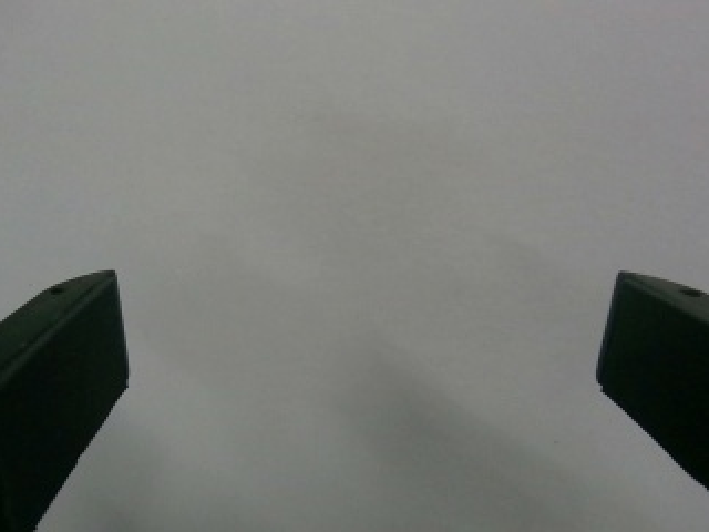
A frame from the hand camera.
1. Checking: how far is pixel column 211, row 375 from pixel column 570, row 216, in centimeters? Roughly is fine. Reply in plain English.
The actual distance between pixel column 211, row 375 and pixel column 570, row 216 is close to 14 cm.
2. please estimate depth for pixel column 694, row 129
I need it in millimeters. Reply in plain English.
Relative to the camera, pixel column 694, row 129 sits at a depth of 194 mm.
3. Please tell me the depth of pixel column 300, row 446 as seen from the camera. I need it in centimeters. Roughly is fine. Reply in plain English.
Along the camera's viewing axis, pixel column 300, row 446 is 14 cm out.
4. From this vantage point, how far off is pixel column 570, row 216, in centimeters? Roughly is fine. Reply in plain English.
Along the camera's viewing axis, pixel column 570, row 216 is 18 cm out.
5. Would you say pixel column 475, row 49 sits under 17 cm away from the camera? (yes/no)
no
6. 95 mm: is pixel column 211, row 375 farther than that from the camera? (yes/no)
yes
